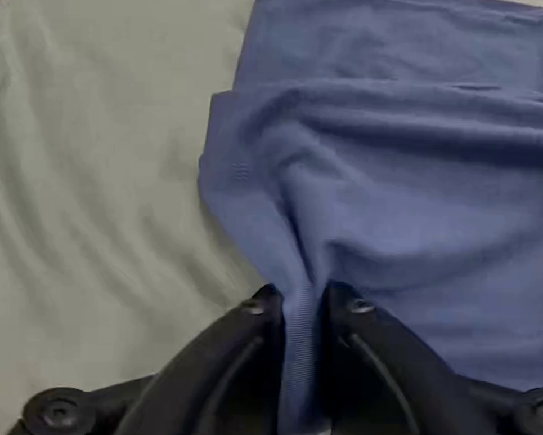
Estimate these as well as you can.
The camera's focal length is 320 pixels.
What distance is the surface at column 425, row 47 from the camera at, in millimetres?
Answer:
Close to 201mm.
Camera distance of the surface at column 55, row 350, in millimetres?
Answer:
It's 128mm away.
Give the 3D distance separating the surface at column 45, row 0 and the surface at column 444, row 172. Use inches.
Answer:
I get 24.7in.
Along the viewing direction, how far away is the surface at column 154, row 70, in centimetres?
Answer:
Roughly 21.4cm from the viewpoint.
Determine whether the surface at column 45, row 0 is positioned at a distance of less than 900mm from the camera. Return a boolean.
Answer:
true
